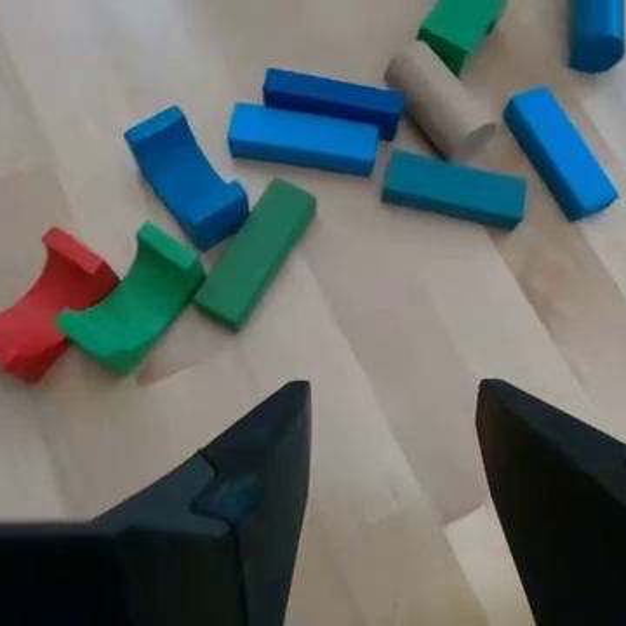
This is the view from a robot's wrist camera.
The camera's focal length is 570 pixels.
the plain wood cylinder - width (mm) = 31
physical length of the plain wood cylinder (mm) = 67
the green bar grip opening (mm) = 27
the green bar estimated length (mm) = 76
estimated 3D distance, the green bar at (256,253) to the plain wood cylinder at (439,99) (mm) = 125
